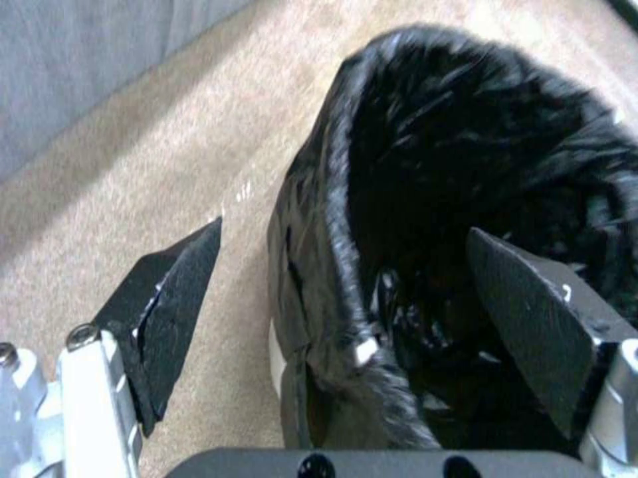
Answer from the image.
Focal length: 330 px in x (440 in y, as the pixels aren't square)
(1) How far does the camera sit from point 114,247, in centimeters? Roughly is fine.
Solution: about 36 centimeters
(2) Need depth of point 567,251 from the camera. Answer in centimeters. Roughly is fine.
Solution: about 27 centimeters
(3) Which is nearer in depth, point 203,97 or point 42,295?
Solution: point 42,295
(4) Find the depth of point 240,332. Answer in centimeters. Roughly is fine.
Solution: about 38 centimeters
